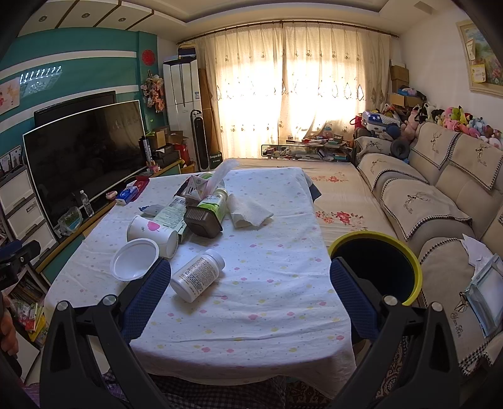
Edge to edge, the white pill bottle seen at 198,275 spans 0.046m.
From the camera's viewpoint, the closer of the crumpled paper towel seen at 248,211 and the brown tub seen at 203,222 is the brown tub.
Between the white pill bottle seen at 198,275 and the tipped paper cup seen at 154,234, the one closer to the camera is the white pill bottle.
